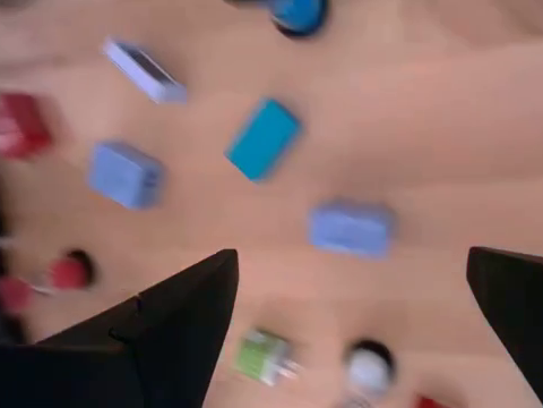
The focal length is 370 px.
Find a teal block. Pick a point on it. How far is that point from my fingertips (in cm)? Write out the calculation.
Where the fingertips would meet: pixel (359, 265), depth ≈ 10.9 cm
Teal block: pixel (260, 145), depth ≈ 29.6 cm
Ahead = object depth - fingertip depth = 29.6 - 10.9 = 18.7 cm
Right of the fingertips ≈ -6.1 cm
Down from the fingertips ≈ -6.4 cm
Total distance = √(ahead² + right² + down²) = √(18.7² + (-6.1)² + (-6.4)²) = 20.7 cm
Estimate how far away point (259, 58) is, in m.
0.30
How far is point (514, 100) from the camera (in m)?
0.25
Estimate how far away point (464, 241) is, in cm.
28.0
